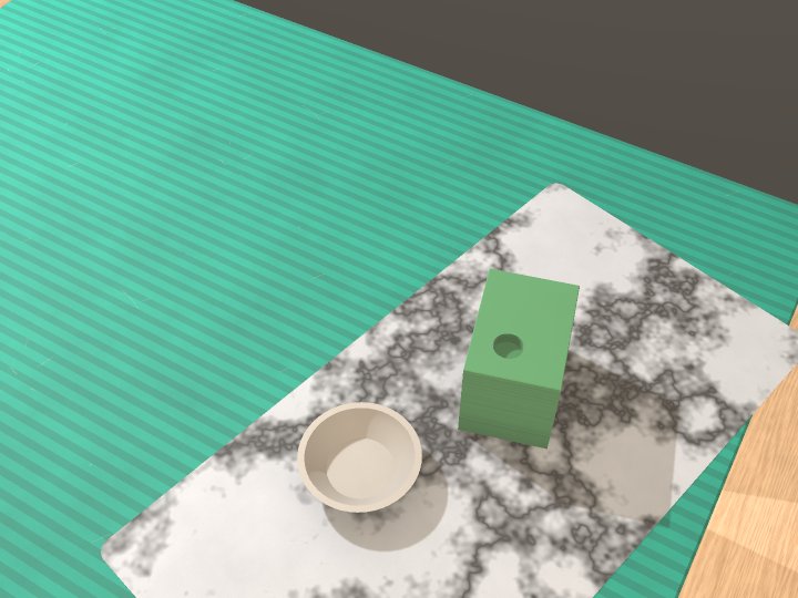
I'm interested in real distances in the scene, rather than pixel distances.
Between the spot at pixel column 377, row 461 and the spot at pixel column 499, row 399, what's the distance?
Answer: 9.3 centimeters
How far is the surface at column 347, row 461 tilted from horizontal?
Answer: 0°
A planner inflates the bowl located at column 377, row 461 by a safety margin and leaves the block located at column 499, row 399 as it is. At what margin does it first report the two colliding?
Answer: 3.3 centimeters
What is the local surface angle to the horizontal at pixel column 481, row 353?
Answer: 0°
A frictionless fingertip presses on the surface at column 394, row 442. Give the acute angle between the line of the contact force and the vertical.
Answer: 47°
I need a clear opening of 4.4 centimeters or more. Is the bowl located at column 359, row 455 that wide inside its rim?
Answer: yes
